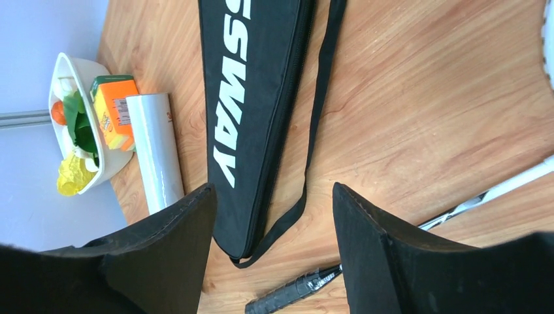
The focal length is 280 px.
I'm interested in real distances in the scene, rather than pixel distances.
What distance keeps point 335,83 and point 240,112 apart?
11.8 centimetres

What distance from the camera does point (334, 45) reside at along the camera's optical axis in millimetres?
252

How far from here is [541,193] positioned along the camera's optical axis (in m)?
0.181

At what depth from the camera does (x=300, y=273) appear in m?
0.353

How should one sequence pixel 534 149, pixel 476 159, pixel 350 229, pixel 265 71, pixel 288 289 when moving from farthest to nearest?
pixel 288 289 → pixel 265 71 → pixel 476 159 → pixel 534 149 → pixel 350 229

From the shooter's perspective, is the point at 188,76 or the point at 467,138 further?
the point at 188,76

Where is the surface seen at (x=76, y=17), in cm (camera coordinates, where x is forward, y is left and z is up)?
(58.5, 41.8, 29.1)

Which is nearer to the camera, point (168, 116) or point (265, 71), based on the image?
point (265, 71)

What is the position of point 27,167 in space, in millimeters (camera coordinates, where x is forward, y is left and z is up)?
(754, 672, -34)

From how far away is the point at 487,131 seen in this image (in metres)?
0.193

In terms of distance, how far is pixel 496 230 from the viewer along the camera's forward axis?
0.663 feet

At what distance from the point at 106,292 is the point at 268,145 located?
10.20 inches

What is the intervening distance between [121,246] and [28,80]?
86.0cm

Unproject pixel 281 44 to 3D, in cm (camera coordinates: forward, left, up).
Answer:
(27.0, -0.7, 10.6)

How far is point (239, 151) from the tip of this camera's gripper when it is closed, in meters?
0.197

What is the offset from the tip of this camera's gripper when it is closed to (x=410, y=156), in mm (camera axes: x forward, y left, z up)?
(82, -119, 18)

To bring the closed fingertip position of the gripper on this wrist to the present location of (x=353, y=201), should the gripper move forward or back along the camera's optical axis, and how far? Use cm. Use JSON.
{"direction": "back", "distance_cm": 3.8}

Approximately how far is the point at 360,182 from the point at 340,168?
2.4 centimetres

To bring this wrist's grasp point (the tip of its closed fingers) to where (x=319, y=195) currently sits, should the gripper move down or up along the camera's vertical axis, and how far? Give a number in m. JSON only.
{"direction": "down", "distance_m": 0.026}

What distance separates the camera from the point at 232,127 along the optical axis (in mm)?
342

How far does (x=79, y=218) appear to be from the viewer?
0.771m

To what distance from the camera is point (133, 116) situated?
1.457 ft

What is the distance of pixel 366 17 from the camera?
0.231m

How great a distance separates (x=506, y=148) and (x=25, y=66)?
2.898ft

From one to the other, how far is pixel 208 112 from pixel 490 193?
314 millimetres

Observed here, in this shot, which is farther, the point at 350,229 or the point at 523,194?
the point at 523,194

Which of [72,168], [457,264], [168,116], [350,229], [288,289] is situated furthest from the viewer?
[72,168]
